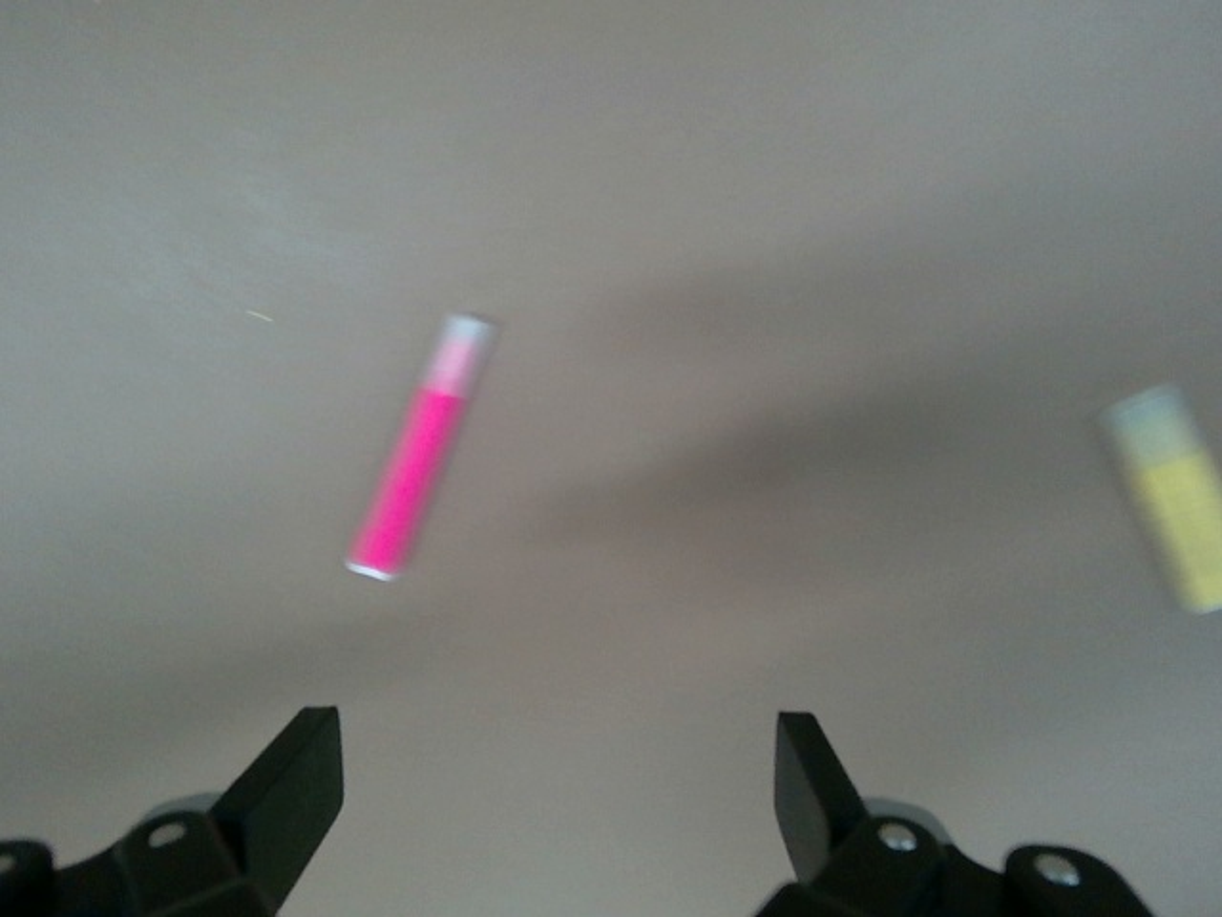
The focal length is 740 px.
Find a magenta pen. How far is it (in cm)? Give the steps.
Position in the image: (422, 474)
Edge pixels: (370, 576), (476, 317)
Size in the image = sqrt((476 - 370)^2 + (576 - 317)^2) = 280 px
Physical size ≈ 13.5 cm
Distance = focal length * physical size / size in the image = 740 * 13.5 / 280 = 35.7 cm
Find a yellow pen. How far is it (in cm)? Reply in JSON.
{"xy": [1175, 516], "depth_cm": 37.0}
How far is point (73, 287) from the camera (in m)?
0.314
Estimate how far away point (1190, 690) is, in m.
0.399
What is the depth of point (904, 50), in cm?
30.4
